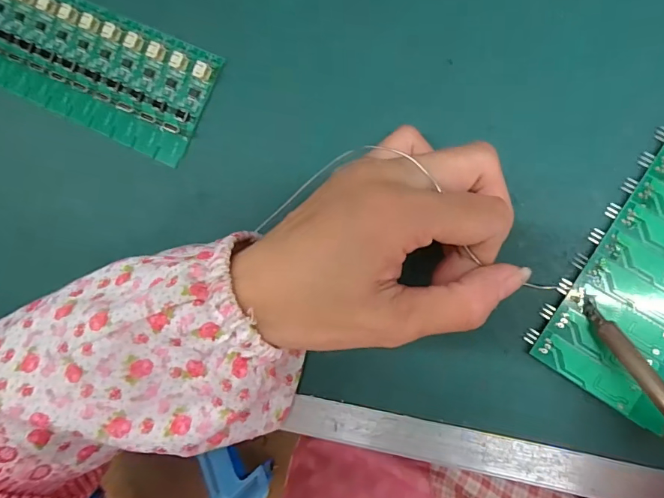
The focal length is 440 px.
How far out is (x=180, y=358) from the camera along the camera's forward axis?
185mm

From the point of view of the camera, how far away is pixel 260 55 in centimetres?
23.6

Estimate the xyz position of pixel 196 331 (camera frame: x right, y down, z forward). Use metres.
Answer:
(-0.050, 0.031, 0.175)

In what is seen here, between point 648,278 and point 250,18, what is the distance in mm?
237

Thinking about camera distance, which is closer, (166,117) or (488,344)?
(488,344)

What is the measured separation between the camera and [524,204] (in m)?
0.205

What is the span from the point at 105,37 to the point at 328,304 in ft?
0.654

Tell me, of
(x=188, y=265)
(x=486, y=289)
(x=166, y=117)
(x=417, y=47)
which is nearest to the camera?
(x=486, y=289)

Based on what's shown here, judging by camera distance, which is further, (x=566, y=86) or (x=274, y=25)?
(x=274, y=25)

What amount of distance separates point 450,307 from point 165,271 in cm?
11.6

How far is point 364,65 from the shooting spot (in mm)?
219

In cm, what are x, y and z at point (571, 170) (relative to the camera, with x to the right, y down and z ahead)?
(11.7, -3.8, 20.1)

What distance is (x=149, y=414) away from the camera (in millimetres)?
189

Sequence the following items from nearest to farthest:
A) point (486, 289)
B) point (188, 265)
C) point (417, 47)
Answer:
1. point (486, 289)
2. point (188, 265)
3. point (417, 47)

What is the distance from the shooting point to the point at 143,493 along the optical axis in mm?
1061

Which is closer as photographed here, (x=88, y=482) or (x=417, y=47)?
(x=417, y=47)

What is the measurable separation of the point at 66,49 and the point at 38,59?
0.053 feet

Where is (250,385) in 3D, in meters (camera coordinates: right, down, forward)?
(-0.031, 0.054, 0.182)

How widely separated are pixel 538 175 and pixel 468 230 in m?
0.076

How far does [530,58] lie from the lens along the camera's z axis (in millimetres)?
205

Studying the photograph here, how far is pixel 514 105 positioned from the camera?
205 mm

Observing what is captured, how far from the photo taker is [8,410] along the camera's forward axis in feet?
0.619

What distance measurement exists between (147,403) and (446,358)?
130mm
